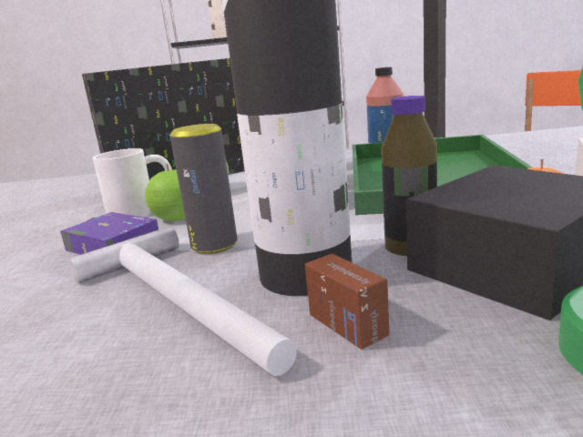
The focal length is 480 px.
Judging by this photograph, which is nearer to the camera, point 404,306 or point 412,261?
point 404,306

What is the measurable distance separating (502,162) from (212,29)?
137.5 cm

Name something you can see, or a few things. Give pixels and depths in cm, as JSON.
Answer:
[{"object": "hammer", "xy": [189, 297], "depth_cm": 38.0}]

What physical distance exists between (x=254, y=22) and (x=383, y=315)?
22.7 cm

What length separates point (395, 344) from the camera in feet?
1.08

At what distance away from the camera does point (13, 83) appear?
11.621 ft

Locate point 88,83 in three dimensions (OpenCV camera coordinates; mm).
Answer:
(-304, -203, 714)

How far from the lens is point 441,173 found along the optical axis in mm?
718

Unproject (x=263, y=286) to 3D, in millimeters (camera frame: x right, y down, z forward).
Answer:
(-25, 62, 432)

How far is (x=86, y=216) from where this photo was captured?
70.3cm

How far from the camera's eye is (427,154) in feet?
1.41

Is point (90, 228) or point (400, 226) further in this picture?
point (90, 228)

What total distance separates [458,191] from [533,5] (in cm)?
425.7

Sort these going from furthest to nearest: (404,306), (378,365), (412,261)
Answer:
(412,261) > (404,306) > (378,365)

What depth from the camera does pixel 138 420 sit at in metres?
0.28

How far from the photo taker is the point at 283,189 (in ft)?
1.24

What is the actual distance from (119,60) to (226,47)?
2.647 feet

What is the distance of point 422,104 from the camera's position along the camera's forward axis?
428mm
